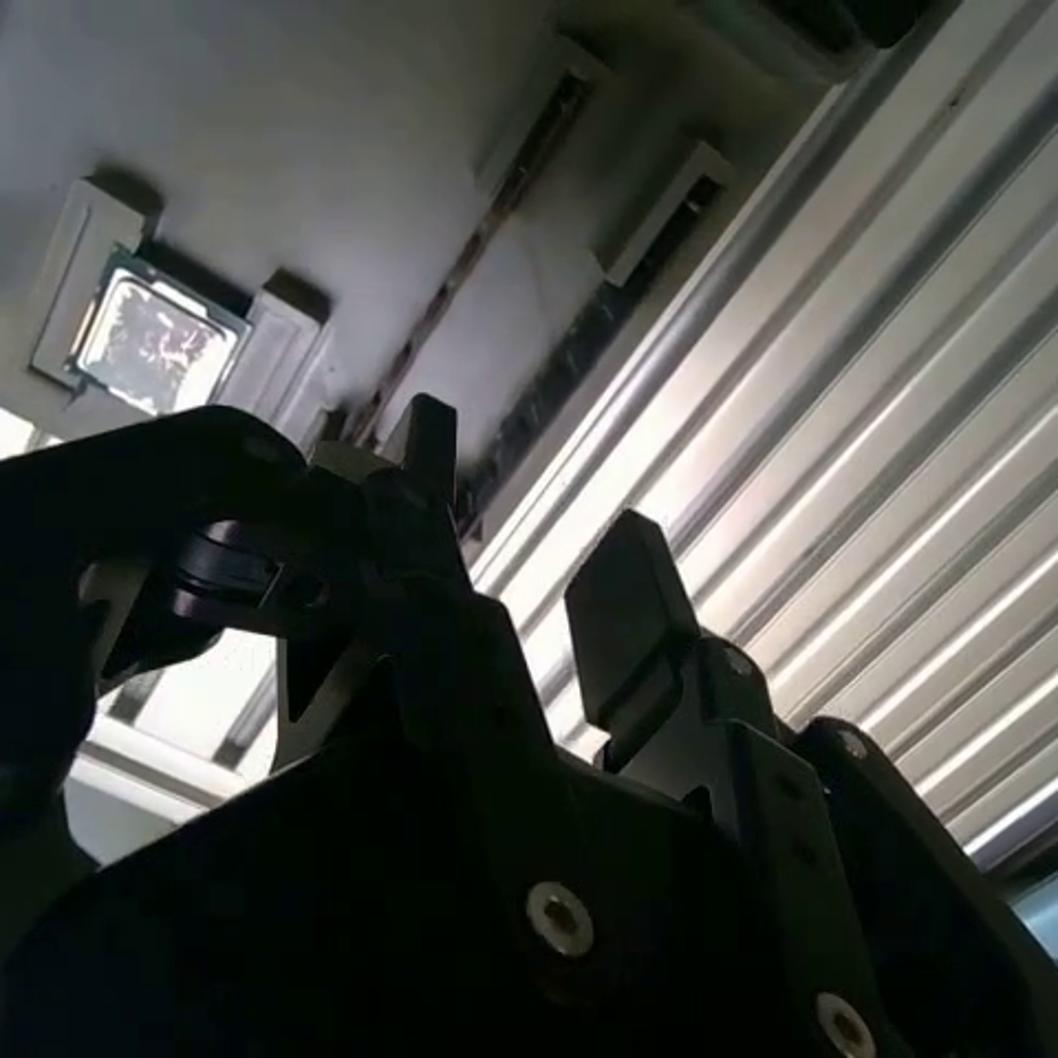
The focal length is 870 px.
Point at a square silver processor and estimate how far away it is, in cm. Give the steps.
Position in the image: (150, 340)
Edge pixels: (90, 306), (219, 379)
Span in pixels = √((219 - 90)² + (379 - 306)²) = 148 px
Actual span ≈ 3.5 cm
Distance from the camera = focal length · actual span / span in pixels = 870 · 3.5 / 148 = 20.6 cm
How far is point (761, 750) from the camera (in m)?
0.096
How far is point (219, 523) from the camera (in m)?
0.093
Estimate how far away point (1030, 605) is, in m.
0.276
